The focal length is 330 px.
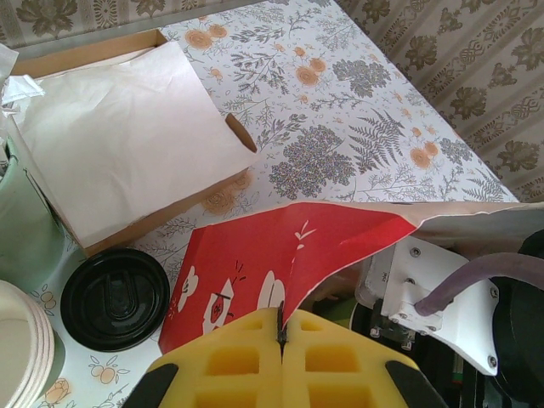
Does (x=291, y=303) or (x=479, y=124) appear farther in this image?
(x=479, y=124)

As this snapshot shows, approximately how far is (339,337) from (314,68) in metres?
0.566

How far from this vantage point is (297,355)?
67mm

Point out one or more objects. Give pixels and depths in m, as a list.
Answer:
- loose black lid (115, 297): 0.306 m
- pale green holder (21, 212): 0.222 m

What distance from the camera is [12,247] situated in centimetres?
23.4

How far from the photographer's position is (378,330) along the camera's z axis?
0.179 meters

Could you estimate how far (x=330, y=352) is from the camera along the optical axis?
0.072m

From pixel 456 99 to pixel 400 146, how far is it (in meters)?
0.223

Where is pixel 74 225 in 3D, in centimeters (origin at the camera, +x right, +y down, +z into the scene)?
(-18.0, 1.9, 29.5)

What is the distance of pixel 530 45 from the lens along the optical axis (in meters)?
0.546

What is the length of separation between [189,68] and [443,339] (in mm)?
384

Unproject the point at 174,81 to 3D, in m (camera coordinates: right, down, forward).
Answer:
(-0.121, -0.148, 0.397)

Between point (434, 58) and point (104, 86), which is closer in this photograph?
point (104, 86)

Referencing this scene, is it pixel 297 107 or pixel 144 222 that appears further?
pixel 297 107

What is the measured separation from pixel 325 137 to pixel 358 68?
19.6cm

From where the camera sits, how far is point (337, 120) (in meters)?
0.537

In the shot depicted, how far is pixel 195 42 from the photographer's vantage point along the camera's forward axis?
500 millimetres

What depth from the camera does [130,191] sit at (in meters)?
0.319
